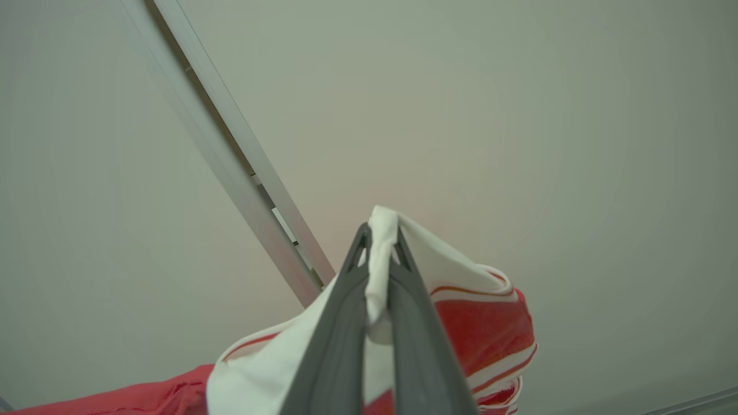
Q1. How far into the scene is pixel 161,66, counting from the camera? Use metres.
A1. Approximately 0.391 m.

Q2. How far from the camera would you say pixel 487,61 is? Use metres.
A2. Depth: 0.346 m.

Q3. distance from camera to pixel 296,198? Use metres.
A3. Somewhere near 0.429 m.

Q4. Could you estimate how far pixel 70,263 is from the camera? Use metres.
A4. Pixel 70,263 sits about 0.516 m away.

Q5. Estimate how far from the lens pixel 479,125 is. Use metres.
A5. Maybe 0.369 m.

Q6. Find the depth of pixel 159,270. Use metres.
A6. It's roughly 0.493 m from the lens.

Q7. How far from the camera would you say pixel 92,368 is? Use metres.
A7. It's roughly 0.592 m from the lens.

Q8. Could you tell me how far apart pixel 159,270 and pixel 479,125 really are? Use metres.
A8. About 0.569 m apart.

